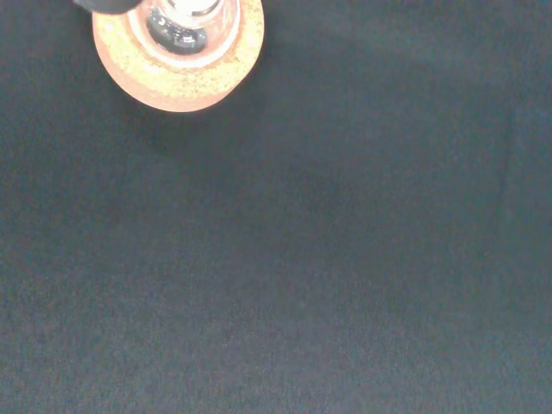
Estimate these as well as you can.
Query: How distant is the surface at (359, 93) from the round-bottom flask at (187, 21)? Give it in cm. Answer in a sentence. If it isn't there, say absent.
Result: The segment joining the round-bottom flask at (187, 21) and the surface at (359, 93) has a length of 11.6 cm.
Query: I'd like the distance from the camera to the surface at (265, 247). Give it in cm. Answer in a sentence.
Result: The depth of the surface at (265, 247) is 28.6 cm.
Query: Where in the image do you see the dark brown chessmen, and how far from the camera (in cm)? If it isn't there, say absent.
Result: absent
